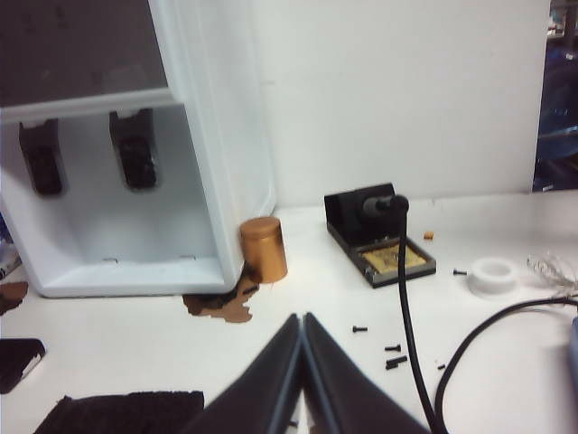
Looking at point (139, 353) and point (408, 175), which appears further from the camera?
point (408, 175)

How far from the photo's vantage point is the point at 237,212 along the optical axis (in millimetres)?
455

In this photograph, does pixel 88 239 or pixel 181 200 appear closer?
pixel 181 200

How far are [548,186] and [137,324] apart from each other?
1127mm

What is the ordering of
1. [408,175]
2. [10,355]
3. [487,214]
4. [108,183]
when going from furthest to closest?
[408,175]
[487,214]
[108,183]
[10,355]

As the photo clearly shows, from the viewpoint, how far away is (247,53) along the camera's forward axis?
0.517m

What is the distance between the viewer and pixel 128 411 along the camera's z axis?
0.276 metres

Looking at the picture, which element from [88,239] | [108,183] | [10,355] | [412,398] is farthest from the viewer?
[88,239]

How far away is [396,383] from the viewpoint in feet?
1.022

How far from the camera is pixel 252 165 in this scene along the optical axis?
1.692 ft

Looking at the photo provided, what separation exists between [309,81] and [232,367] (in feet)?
1.300

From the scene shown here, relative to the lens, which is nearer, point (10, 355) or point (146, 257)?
point (10, 355)

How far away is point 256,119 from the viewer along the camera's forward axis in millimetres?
536

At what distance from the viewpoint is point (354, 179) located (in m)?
0.629

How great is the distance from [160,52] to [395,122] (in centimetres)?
35.4

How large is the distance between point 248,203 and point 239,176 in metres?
0.041

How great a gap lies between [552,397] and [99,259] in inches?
18.97

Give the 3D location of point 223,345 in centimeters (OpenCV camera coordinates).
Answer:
(-6.4, 11.8, 37.4)

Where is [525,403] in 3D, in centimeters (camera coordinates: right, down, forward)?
(15.8, 12.8, 28.2)

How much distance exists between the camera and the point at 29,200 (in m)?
0.454

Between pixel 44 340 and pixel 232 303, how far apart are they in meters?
0.190

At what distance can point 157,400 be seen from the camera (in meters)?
0.283

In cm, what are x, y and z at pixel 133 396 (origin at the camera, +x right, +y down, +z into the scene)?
(-11.2, 12.5, 28.7)
